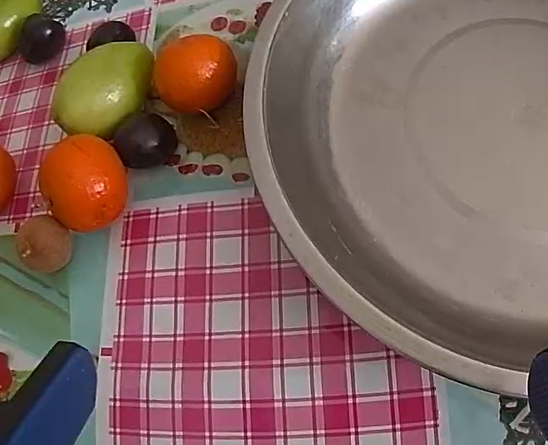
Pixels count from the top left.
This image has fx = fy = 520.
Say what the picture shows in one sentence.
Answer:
The picture shows an empty round metal dish next to an assortment of fruit on a patterned tablecloth, with gripper fingers at the lower edges.
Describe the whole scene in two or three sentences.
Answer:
A large, shiny, empty metal dish sits on a colourful tablecloth with pink and white checked patches. To its left are several fruits, including orange ones, green ones and dark purple ones, along with a small brown round one. Parts of a dark blue gripper show at the lower edges of the picture.
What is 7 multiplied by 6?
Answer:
It is 42
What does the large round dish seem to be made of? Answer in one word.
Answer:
Metal
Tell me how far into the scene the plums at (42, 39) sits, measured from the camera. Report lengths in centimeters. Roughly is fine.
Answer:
26
